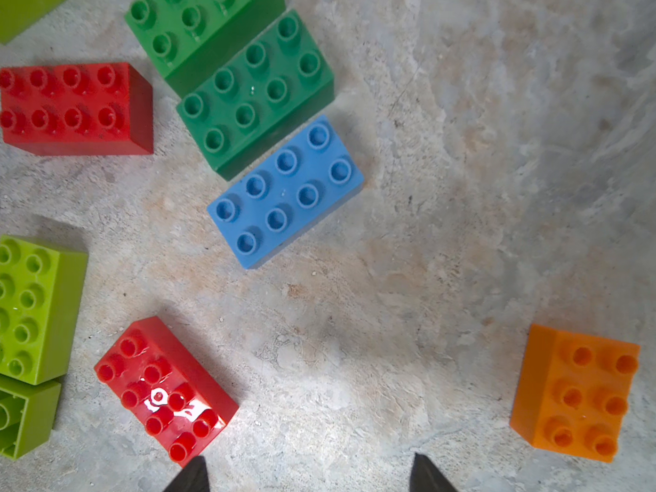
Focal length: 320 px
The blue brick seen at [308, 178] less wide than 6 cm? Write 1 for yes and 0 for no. 1
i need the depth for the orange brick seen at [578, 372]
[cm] Approx. 13.1 cm
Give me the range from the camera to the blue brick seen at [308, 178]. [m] Approx. 0.139 m
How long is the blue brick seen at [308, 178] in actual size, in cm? Approx. 6.5 cm
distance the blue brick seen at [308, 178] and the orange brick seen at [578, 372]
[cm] Approx. 13.7 cm
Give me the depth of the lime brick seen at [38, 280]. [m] Approx. 0.155 m
